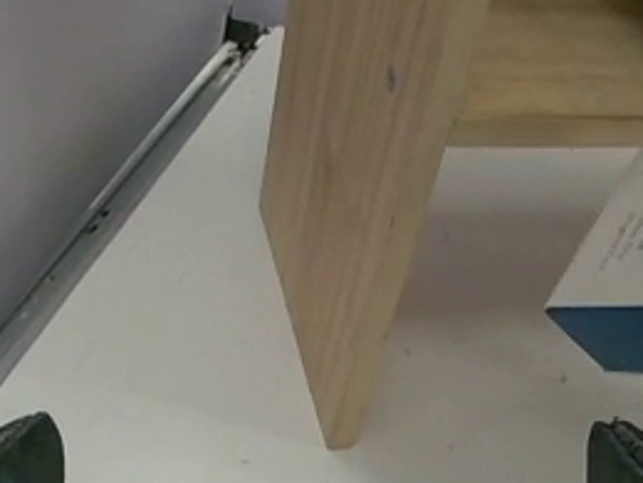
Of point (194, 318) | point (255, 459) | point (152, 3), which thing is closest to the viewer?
point (255, 459)

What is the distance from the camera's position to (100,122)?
0.635 meters

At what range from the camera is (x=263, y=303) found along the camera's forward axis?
58.1 centimetres

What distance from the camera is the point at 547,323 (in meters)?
0.608

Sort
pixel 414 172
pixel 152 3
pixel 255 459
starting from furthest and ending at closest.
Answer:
pixel 152 3
pixel 255 459
pixel 414 172

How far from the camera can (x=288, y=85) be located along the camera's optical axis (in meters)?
0.553

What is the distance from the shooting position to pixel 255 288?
59.1 cm

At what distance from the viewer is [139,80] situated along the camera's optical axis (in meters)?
0.679

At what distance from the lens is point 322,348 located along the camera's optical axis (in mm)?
510

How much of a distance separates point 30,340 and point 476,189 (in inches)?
12.87

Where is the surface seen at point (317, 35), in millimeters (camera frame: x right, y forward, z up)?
(-1, 490, 100)

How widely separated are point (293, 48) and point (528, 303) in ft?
0.722

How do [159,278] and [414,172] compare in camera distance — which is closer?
[414,172]

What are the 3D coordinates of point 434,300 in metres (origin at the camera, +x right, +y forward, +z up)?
(0.070, 0.606, -0.038)

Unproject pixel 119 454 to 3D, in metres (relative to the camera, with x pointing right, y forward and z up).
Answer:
(-0.101, 0.487, -0.107)

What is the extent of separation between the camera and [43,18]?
0.517m

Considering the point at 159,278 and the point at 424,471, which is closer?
the point at 424,471

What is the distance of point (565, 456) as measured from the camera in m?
0.529

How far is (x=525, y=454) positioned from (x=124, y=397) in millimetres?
220

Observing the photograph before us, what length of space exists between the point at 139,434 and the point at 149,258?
0.432ft

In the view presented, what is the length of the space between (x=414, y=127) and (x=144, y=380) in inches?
9.09

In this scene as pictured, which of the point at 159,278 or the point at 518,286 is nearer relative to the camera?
the point at 159,278

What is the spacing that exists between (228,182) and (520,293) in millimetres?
207
